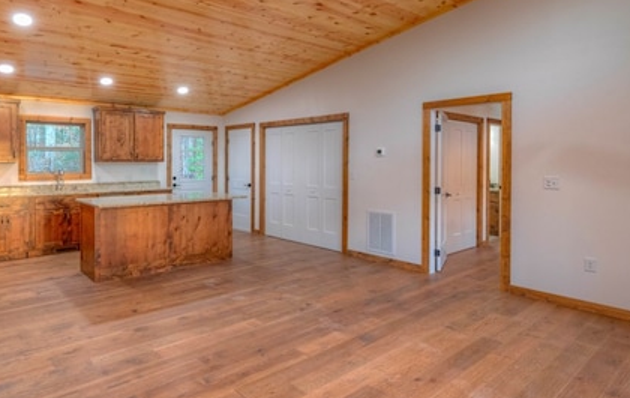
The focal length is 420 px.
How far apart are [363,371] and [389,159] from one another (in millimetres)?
3486

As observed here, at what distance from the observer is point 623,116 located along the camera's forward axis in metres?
4.16

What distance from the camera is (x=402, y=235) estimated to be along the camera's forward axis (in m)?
5.71

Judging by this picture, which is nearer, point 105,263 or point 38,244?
point 105,263

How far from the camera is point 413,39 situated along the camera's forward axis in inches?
217

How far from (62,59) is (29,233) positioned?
97.7 inches

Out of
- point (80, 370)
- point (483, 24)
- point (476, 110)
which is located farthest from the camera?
point (476, 110)

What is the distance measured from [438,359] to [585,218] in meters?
2.37

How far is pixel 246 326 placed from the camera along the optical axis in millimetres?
3420

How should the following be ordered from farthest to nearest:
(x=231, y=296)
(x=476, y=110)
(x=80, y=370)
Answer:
(x=476, y=110) > (x=231, y=296) > (x=80, y=370)

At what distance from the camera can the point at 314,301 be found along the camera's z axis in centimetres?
416

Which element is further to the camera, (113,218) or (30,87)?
(30,87)

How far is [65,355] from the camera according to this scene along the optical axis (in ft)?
8.95

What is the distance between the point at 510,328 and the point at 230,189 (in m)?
6.02

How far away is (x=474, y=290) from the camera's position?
483 centimetres

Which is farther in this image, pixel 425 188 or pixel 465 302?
pixel 425 188

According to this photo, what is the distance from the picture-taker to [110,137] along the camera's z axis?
6563 millimetres

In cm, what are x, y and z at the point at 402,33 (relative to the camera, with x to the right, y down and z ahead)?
(109, -214, 559)

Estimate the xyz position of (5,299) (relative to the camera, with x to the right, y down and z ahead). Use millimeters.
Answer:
(-3053, 993, 3718)

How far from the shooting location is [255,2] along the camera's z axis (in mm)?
4174

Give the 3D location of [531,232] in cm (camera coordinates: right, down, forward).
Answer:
(222, 34, 474)

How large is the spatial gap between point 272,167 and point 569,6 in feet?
15.6

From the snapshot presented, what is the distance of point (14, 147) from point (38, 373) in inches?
172
